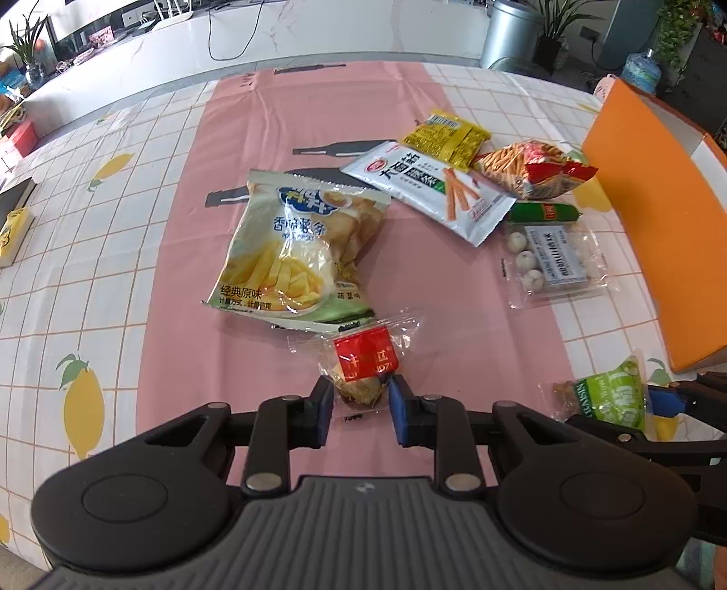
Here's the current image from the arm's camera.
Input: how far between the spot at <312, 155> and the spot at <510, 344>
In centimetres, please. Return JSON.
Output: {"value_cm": 23.6}
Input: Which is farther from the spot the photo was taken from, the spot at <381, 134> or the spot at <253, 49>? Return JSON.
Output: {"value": "spot at <253, 49>"}
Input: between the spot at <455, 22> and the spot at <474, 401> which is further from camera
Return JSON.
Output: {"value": "spot at <455, 22>"}
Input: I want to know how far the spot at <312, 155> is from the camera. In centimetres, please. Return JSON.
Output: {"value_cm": 29.4}
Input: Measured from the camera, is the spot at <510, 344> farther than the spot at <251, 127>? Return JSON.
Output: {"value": false}
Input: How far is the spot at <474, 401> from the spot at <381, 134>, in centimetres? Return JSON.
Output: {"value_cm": 26.5}
